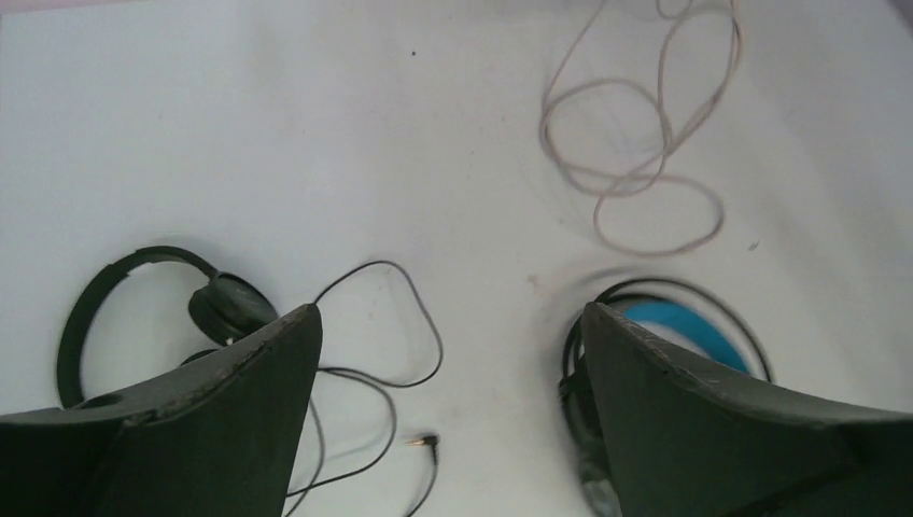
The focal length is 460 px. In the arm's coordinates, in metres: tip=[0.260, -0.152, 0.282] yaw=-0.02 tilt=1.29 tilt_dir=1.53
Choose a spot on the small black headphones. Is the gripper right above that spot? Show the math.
Small black headphones: at (229, 307)
Going straight down, the gripper lands at: (430, 403)
Gap right in the image ≈ -0.157 m
Gap up in the image ≈ 0.063 m
Image right, in the arm's axes = (cos(yaw), sin(yaw)) = (cos(-0.02), sin(-0.02)) = (1.000, -0.020)
Image up, in the arm's axes = (-sin(yaw), cos(yaw)) = (0.020, 1.000)
Move = gap right × image right + gap up × image up = -0.157 × (1.000, -0.020) + 0.063 × (0.020, 1.000) = (-0.156, 0.066) m
New position = tip + move = (0.260, -0.152) + (-0.156, 0.066) = (0.104, -0.086) m
Length of the move = √((-0.156)² + 0.066²) = 0.169 m
Lined up (within 0.02 m)? 0.169 ≥ 0.02, so no
